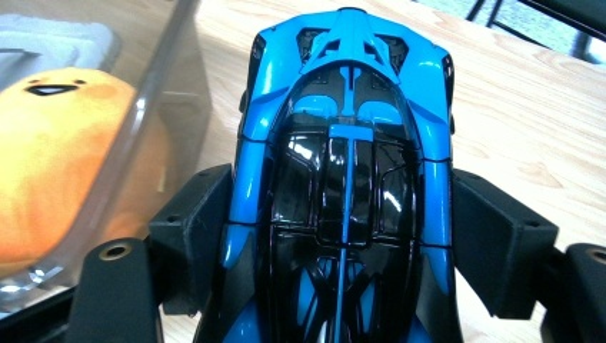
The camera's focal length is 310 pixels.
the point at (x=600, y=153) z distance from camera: 11.9 inches
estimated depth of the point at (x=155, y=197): 8.4 inches
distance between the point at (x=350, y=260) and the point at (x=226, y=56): 13.3 inches
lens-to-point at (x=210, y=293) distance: 2.8 inches
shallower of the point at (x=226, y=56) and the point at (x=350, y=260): the point at (x=350, y=260)
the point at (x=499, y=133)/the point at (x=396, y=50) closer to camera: the point at (x=396, y=50)
